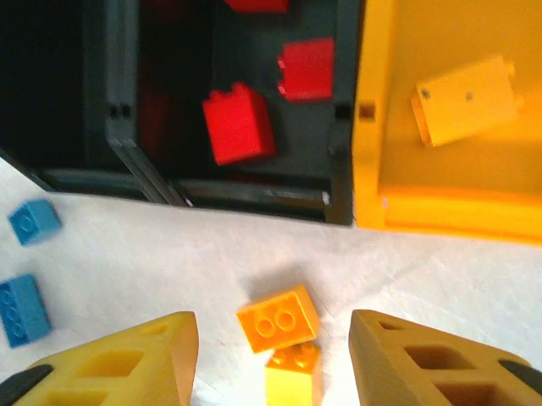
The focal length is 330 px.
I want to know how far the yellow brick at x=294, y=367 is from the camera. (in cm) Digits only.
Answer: 21.0
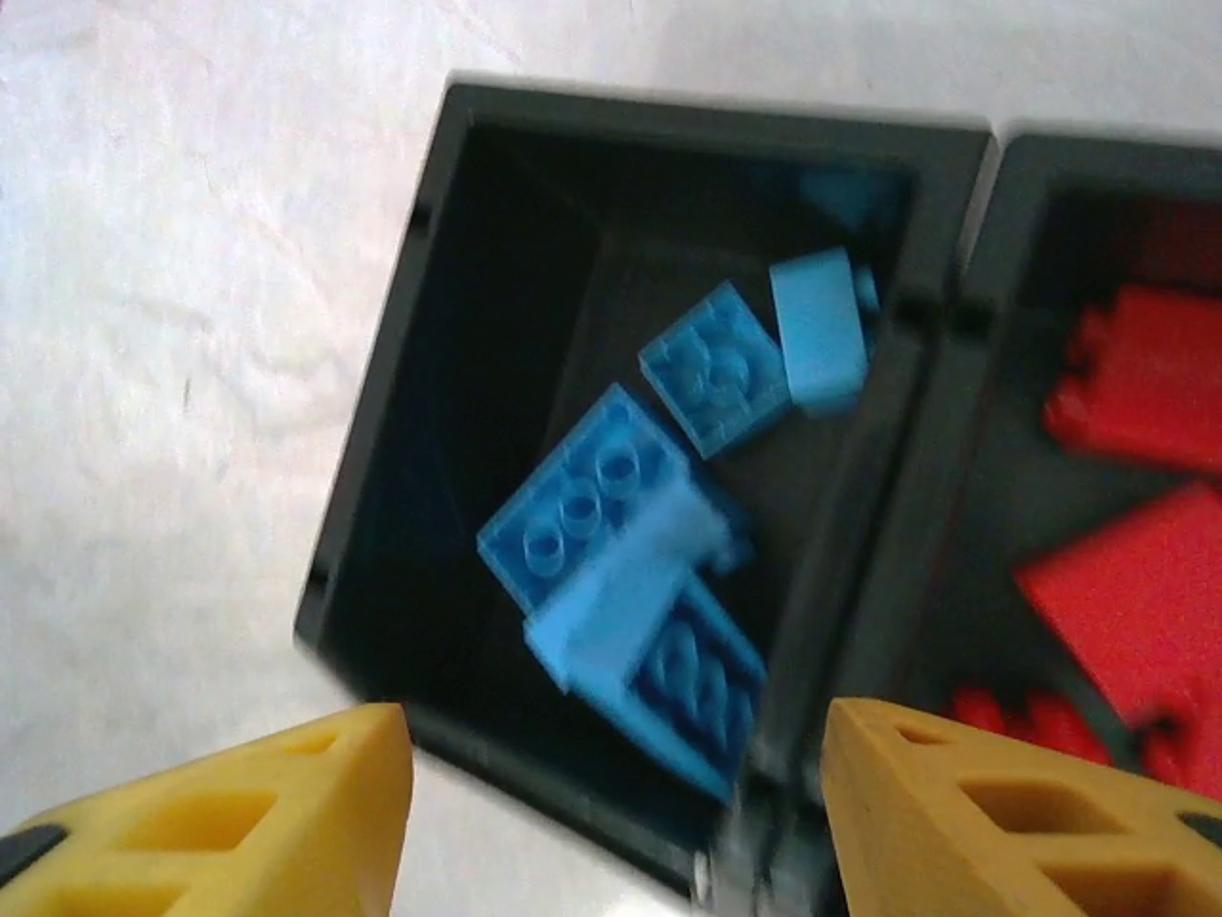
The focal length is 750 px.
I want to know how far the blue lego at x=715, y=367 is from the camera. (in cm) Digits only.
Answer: 20.6
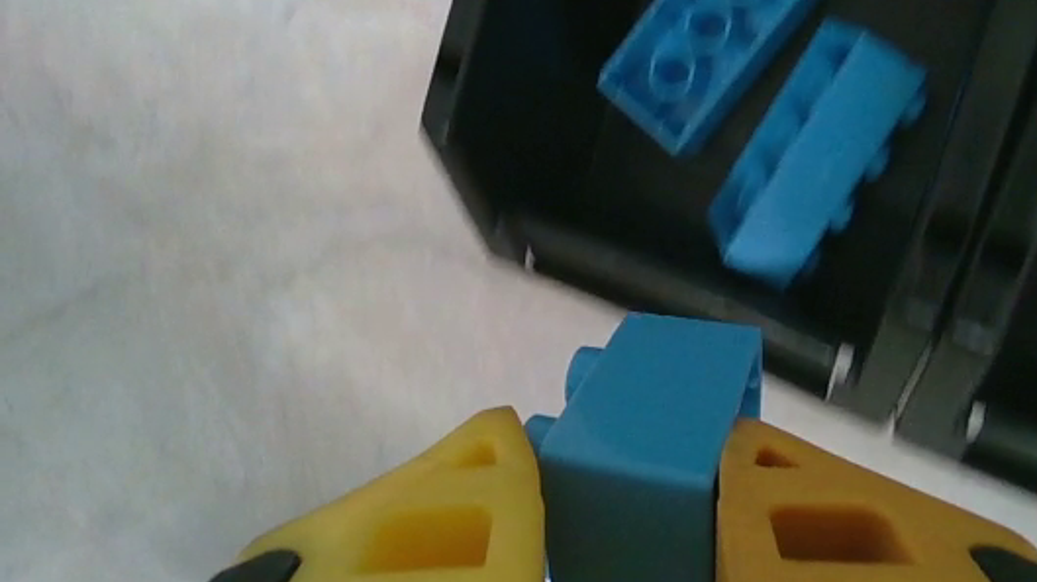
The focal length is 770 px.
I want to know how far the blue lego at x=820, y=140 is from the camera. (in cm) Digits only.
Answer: 18.5
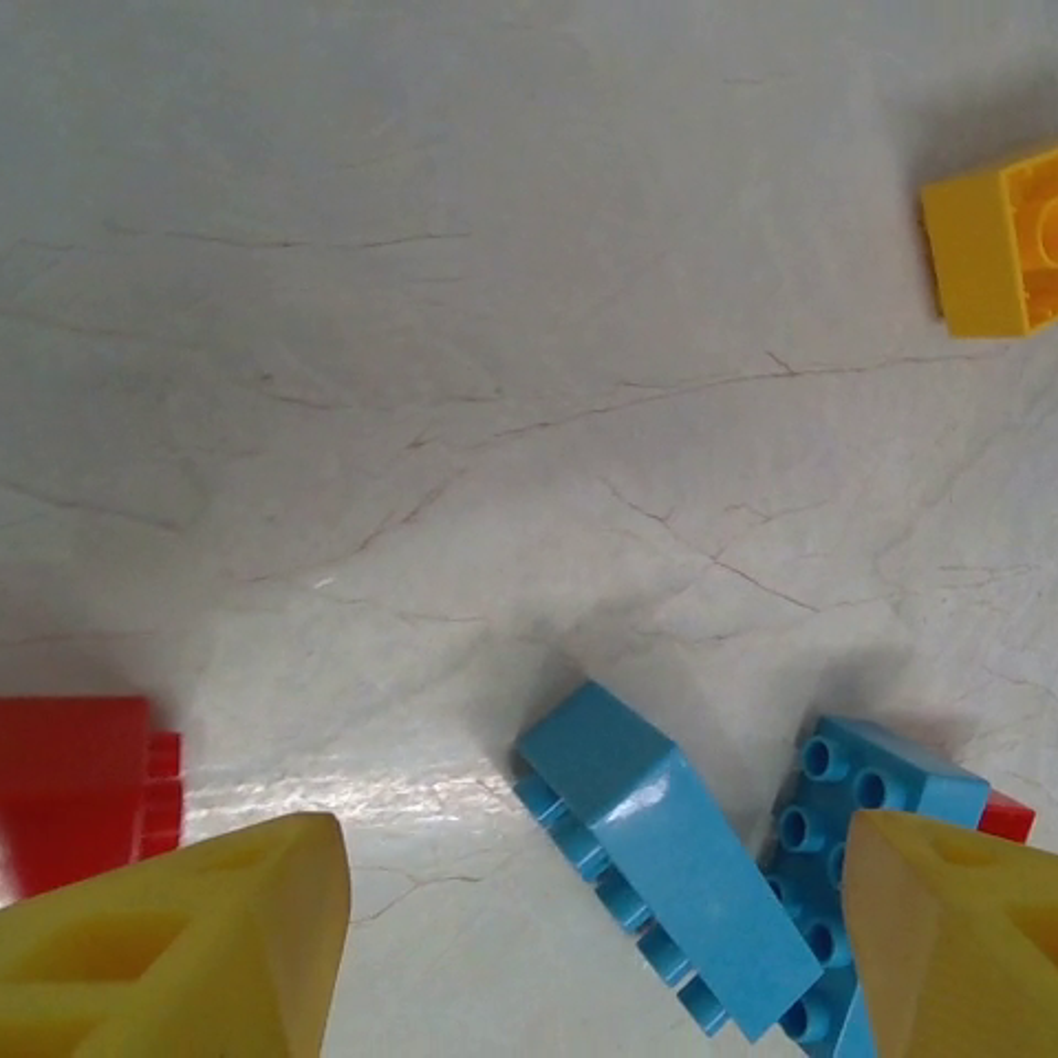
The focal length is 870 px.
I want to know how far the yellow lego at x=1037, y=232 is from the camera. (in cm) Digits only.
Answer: 16.4
